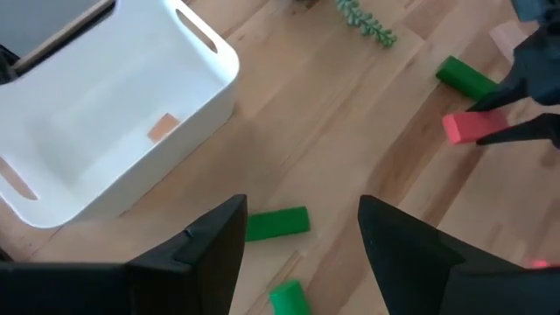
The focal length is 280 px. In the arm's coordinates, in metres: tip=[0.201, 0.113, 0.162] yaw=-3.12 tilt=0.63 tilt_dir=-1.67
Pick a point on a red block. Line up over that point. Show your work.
Red block: at (467, 126)
Where the gripper would land: (279, 228)
Error right in the image ≈ 0.191 m
Error up in the image ≈ 0.099 m
Image right, in the arm's axes = (cos(yaw), sin(yaw)) = (cos(-3.12), sin(-3.12)) = (-1.000, -0.022)
Image up, in the arm's axes = (-sin(yaw), cos(yaw)) = (0.022, -1.000)
Move = error right × image right + error up × image up = 0.191 × (-1.000, -0.022) + 0.099 × (0.022, -1.000) = (-0.189, -0.103) m
Target = tip + move = (0.201, 0.113) + (-0.189, -0.103) = (0.012, 0.010) m
Distance to move = √((-0.189)² + (-0.103)²) = 0.215 m
Lined up before the move (within 0.02 m)? 0.215 ≥ 0.02, so no
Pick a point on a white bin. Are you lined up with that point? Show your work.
White bin: at (136, 73)
Where the gripper would land: (279, 228)
Error right in the image ≈ -0.154 m
Error up in the image ≈ 0.162 m
Image right, in the arm's axes = (cos(yaw), sin(yaw)) = (cos(-3.12), sin(-3.12)) = (-1.000, -0.022)
Image up, in the arm's axes = (-sin(yaw), cos(yaw)) = (0.022, -1.000)
Move = error right × image right + error up × image up = -0.154 × (-1.000, -0.022) + 0.162 × (0.022, -1.000) = (0.158, -0.159) m
Target = tip + move = (0.201, 0.113) + (0.158, -0.159) = (0.359, -0.046) m
Distance to move = √(0.158² + (-0.159)²) = 0.224 m
Lined up (within 0.02 m)? 0.224 ≥ 0.02, so no
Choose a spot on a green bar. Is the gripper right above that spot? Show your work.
Green bar: at (456, 73)
Where the gripper would land: (279, 228)
Error right in the image ≈ 0.207 m
Error up in the image ≈ 0.173 m
Image right, in the arm's axes = (cos(yaw), sin(yaw)) = (cos(-3.12), sin(-3.12)) = (-1.000, -0.022)
Image up, in the arm's axes = (-sin(yaw), cos(yaw)) = (0.022, -1.000)
Move = error right × image right + error up × image up = 0.207 × (-1.000, -0.022) + 0.173 × (0.022, -1.000) = (-0.203, -0.178) m
Target = tip + move = (0.201, 0.113) + (-0.203, -0.178) = (-0.002, -0.065) m
Distance to move = √((-0.203)² + (-0.178)²) = 0.270 m
Lined up (within 0.02 m)? 0.270 ≥ 0.02, so no
